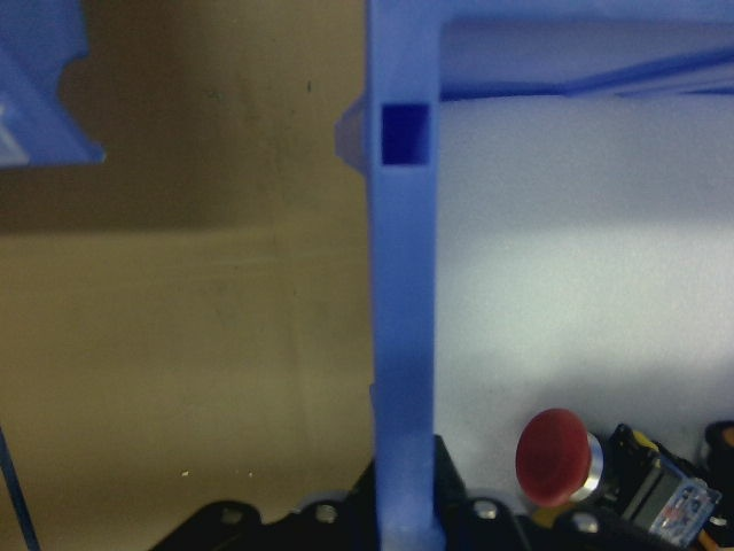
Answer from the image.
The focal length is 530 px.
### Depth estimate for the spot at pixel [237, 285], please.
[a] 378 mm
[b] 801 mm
a

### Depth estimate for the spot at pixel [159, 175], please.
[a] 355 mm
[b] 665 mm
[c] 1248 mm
a

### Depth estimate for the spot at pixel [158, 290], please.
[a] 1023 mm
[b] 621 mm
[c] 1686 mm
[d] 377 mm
d

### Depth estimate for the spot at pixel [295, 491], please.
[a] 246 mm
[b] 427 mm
b

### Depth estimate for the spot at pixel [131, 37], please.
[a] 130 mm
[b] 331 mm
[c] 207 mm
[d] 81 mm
b

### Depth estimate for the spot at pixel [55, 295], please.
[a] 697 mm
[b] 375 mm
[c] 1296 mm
b

